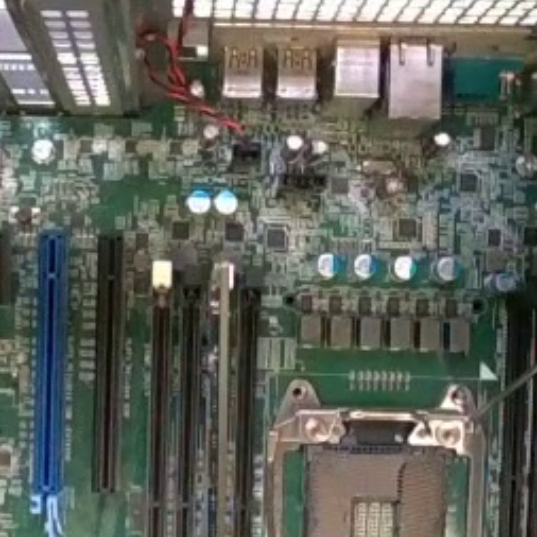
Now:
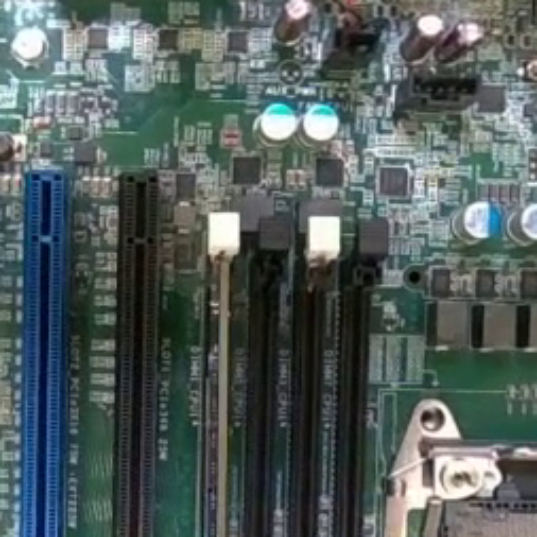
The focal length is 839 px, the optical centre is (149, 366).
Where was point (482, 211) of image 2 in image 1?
[328, 259]
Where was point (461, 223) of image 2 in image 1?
[317, 266]
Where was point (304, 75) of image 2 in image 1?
[219, 170]
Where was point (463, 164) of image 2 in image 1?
[321, 227]
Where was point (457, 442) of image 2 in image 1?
[316, 407]
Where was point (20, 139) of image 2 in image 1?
[36, 210]
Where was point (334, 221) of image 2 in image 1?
[230, 268]
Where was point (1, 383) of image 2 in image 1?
[22, 366]
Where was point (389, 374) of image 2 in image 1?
[273, 363]
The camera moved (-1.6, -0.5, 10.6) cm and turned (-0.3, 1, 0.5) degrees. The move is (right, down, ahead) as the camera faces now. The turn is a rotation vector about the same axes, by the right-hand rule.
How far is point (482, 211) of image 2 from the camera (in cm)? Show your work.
Match in image 1: (328, 259)
Lens distortion: small
Corrected for the turn = (328, 259) rotated by (0.3, -1, -0.5) degrees = (312, 253)
Disparity in x = 312 − 482 = -170 px
Pixels from centre = 312 − 149 = 163 px
Depth = (focal length × move right − pixels from centre × move ahead) ÷ disparity = (839 × (-1.6) − 163 × 10.6) ÷ (-170) = (-1342.4 − 1727.8) ÷ (-170) = -3070.2 ÷ (-170) = 18.1 cm
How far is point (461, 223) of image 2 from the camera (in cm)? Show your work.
Match in image 1: (317, 266)
Lens distortion: small
Corrected for the turn = (317, 266) rotated by (0.3, -1, -0.5) degrees = (301, 260)
Disparity in x = 301 − 461 = -160 px
Pixels from centre = 301 − 149 = 152 px
Depth = (focal length × move right − pixels from centre × move ahead) ÷ disparity = (839 × (-1.6) − 152 × 10.6) ÷ (-160) = (-1342.4 − 1611.2) ÷ (-160) = -2953.6 ÷ (-160) = 18.5 cm
